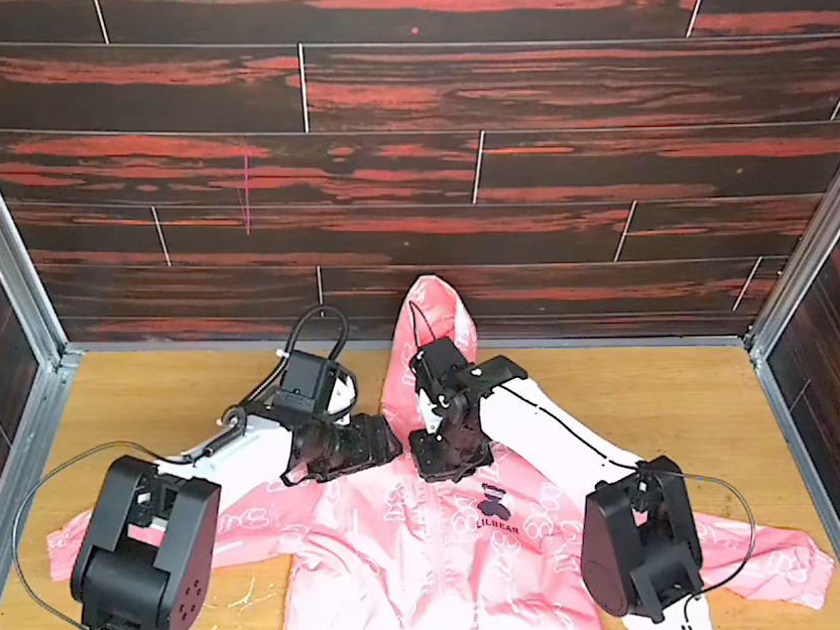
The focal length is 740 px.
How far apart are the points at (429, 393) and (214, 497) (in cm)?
37.2
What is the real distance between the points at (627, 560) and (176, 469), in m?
0.392
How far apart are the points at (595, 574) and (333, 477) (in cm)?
37.8
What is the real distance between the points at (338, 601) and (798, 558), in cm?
57.9
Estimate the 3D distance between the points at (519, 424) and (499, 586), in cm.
27.8
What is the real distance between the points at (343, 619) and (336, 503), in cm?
16.9
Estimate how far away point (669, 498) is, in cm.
64.9
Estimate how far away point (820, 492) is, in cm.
110.1
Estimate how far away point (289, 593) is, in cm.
93.4
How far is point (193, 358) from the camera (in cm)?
121.3
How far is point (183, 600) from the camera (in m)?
0.573
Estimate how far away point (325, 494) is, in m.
1.010
